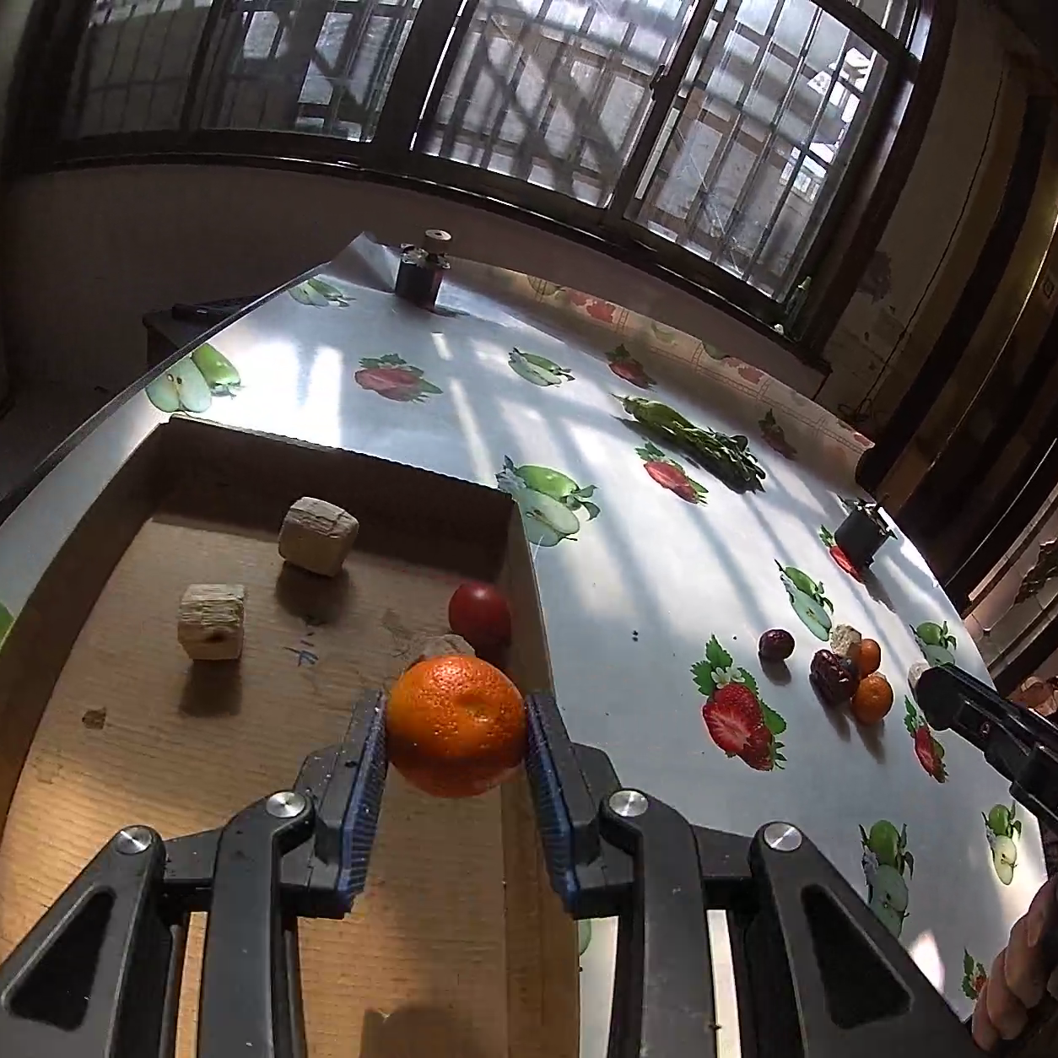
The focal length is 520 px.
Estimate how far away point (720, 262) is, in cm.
113.7
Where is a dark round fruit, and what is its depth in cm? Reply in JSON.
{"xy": [775, 645], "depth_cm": 29.7}
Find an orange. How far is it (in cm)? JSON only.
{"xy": [456, 714], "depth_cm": 10.3}
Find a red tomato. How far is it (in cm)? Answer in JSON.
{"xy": [480, 614], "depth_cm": 23.0}
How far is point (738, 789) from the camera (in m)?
0.228
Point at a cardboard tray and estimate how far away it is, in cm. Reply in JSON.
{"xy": [442, 988], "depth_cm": 13.4}
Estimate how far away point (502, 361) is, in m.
0.514
